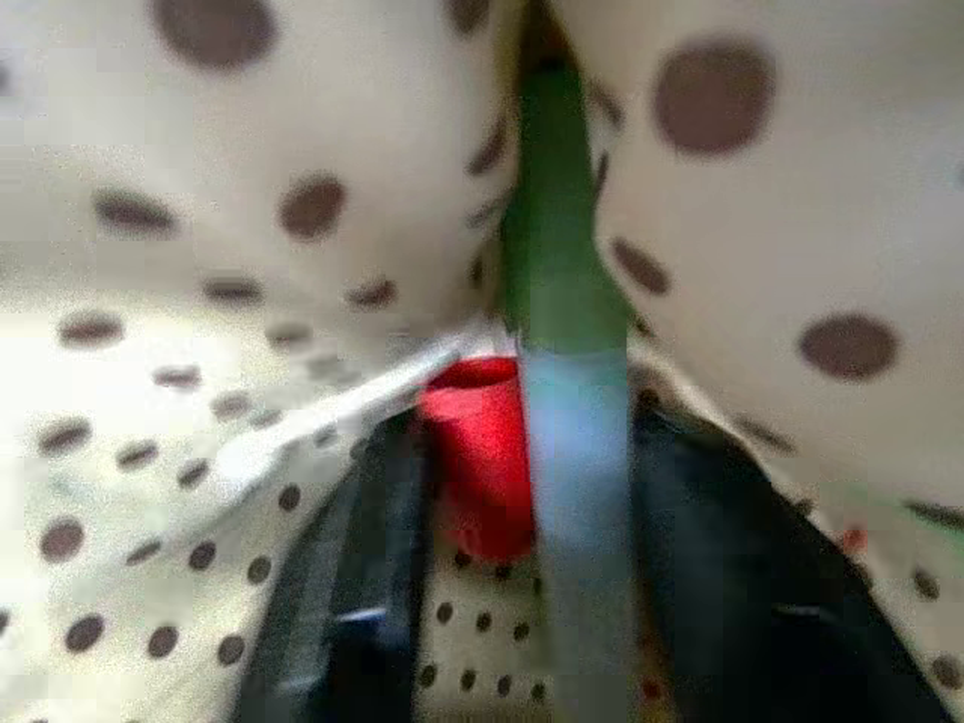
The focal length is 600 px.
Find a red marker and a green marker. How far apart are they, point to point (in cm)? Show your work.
Red marker: pixel (478, 452), depth: about 9.1 cm
Green marker: pixel (561, 300), depth: about 7.5 cm
Difference across the image: about 2.4 cm
Depth difference = 9.1 - 7.5 = 1.6 cm
Straight-line distance = sqrt(difference across the image^2 + depth difference^2) = sqrt(2.4^2 + 1.6^2) = 2.9 cm
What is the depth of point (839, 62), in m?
0.043
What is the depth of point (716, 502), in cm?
7.2
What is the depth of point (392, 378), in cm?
9.1
